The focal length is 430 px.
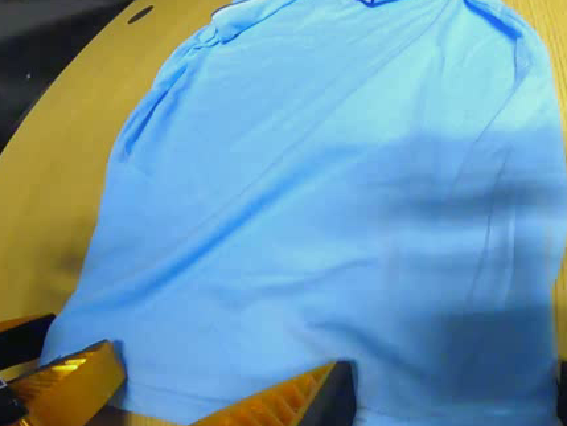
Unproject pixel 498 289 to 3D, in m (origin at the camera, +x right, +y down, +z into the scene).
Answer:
(0.081, 0.035, 0.147)

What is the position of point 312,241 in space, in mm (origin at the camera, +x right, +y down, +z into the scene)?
(14, 15, 203)

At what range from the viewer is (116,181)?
0.317 metres

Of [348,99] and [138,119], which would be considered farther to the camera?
[138,119]

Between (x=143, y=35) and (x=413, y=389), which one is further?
(x=143, y=35)

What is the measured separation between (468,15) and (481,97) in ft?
0.346

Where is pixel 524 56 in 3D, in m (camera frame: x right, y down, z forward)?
(0.135, -0.107, 0.203)

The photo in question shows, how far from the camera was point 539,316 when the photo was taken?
0.133m

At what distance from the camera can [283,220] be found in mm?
218

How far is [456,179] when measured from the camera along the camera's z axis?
0.603ft

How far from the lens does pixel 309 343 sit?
6.87 inches

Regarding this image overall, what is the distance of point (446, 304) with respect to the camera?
6.09 inches

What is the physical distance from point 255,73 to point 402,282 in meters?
0.234

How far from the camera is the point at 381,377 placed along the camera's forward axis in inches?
5.97

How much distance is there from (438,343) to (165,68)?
36.8cm

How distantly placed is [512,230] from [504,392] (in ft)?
0.250

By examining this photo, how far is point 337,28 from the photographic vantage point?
1.042ft

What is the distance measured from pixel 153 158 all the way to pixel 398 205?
0.666 feet

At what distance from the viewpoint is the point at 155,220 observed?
0.881 ft

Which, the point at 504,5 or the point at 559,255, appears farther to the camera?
the point at 504,5

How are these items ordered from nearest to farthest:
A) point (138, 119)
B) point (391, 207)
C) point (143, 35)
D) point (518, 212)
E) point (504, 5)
point (518, 212) → point (391, 207) → point (504, 5) → point (138, 119) → point (143, 35)

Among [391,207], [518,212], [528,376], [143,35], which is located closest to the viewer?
[528,376]

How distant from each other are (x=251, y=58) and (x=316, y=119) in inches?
5.22
